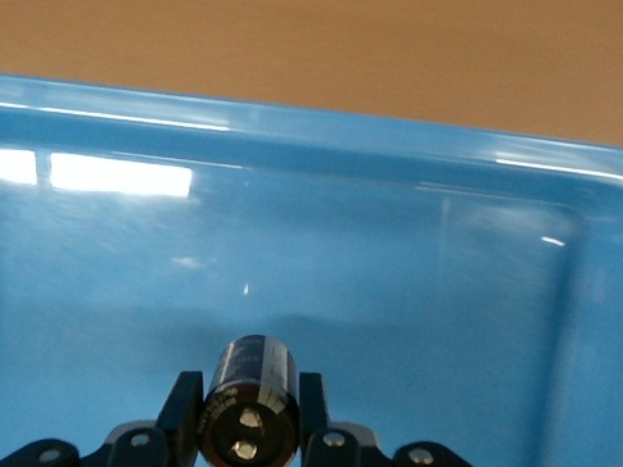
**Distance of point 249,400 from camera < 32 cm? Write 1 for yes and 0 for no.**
1

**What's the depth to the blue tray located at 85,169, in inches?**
approximately 8.1 in

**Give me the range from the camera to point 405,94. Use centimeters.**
approximately 21.7 cm

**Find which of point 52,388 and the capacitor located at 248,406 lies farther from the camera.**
point 52,388

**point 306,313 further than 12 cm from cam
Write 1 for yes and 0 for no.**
1

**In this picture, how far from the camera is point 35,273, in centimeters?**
approximately 21.0 cm

